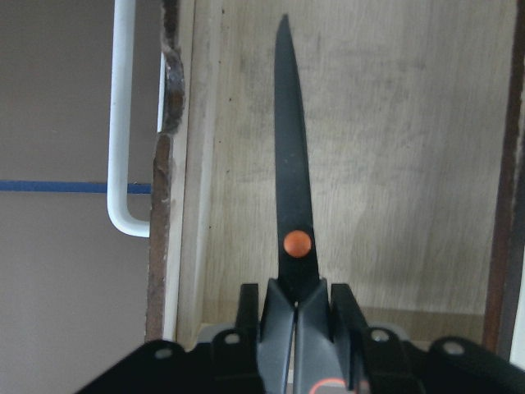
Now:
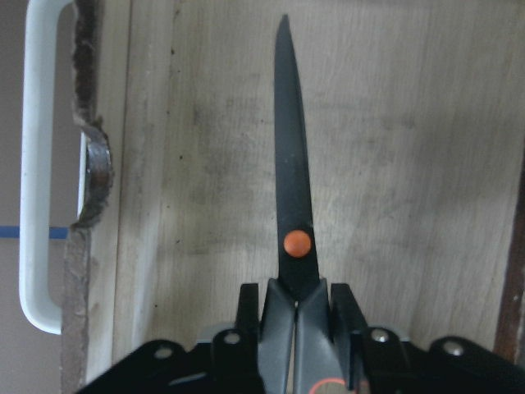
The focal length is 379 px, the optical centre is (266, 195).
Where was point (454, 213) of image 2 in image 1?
[461, 141]
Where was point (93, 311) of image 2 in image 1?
[173, 204]
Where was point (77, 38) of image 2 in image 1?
out of view
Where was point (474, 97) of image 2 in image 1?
[475, 42]
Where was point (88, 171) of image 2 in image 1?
[166, 96]
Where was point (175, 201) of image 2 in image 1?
[226, 136]
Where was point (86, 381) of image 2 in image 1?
[167, 261]
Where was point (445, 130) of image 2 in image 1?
[452, 70]
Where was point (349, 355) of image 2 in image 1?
on the gripper
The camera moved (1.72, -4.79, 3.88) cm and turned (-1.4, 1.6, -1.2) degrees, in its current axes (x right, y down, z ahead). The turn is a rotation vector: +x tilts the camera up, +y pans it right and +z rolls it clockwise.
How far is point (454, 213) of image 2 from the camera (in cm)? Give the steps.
Same point in image 1: (461, 141)
Lens distortion: small
Corrected for the turn = (461, 141) rotated by (1.4, -1.6, 1.2) degrees = (450, 136)
Shift in y = 136 - 213 = -77 px
Pixels from centre = 136 - 195 = -59 px
Depth = (focal length * move down - pixels from centre * move ahead) / shift = (379 * (-4.79) - (-59) * 3.88) / (-77) = (-1815.41 - (-228.92)) / (-77) = -1586.49 / (-77) = 20.6 cm
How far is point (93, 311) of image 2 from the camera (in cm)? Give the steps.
Same point in image 1: (173, 204)
Lens distortion: small
Corrected for the turn = (173, 204) rotated by (1.4, -1.6, 1.2) degrees = (162, 193)
Shift in y = 193 - 311 = -118 px
Pixels from centre = 193 - 195 = -2 px
Depth = (focal length * move down - pixels from centre * move ahead) / shift = (379 * (-4.79) - (-2) * 3.88) / (-118) = (-1815.41 - (-7.76)) / (-118) = -1807.65 / (-118) = 15.3 cm
